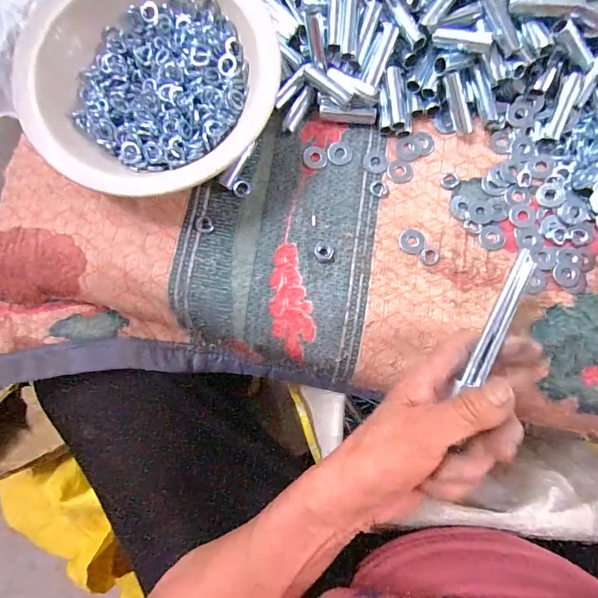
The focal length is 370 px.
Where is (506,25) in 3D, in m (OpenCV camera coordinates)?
(0.138, -0.182, 0.244)

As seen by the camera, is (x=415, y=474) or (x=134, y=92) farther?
(x=134, y=92)

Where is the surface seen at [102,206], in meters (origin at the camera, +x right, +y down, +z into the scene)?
(-0.141, -0.067, 0.266)

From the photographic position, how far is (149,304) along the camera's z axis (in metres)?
0.271

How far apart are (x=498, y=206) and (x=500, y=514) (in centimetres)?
26.8

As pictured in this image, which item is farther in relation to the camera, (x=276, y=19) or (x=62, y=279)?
(x=276, y=19)

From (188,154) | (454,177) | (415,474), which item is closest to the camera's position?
(415,474)

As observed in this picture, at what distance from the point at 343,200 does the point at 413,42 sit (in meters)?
0.118

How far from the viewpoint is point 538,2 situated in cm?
24.3

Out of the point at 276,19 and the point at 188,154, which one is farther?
the point at 276,19

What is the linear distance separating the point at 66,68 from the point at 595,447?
556 mm

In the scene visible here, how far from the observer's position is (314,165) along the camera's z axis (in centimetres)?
28.1

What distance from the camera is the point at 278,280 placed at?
0.264 metres

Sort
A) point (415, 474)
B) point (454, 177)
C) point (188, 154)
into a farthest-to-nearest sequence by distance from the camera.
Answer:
point (454, 177), point (188, 154), point (415, 474)

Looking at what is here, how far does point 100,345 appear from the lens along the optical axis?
27.7 cm

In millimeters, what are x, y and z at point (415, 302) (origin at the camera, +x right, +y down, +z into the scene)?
(82, 2, 258)

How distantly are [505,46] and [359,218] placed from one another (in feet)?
0.488

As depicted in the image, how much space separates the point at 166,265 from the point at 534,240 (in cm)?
26.4

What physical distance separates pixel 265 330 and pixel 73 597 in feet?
3.087

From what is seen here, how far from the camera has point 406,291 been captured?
0.261 m

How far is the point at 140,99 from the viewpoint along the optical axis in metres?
0.258

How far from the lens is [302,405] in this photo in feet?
1.313

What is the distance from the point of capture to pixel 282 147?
0.281 meters
